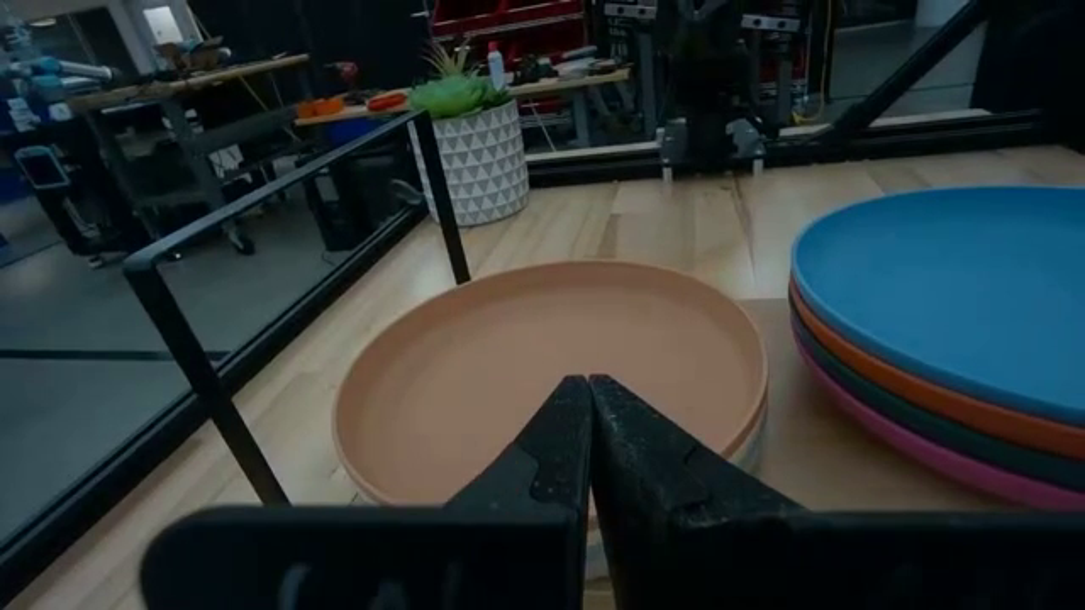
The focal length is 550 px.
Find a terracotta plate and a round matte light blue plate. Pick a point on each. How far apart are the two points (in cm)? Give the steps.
Terracotta plate: at (450, 382), depth: about 28.6 cm
Round matte light blue plate: at (940, 271), depth: about 28.9 cm
Offset across the image: about 26.6 cm
Depth offset = 28.9 - 28.6 = 0.3 cm
Total distance = sqrt(offset across the image^2 + depth offset^2) = sqrt(26.6^2 + 0.3^2) = 26.6 cm
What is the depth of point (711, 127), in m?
0.662
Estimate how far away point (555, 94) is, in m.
2.669
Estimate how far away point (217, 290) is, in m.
3.039
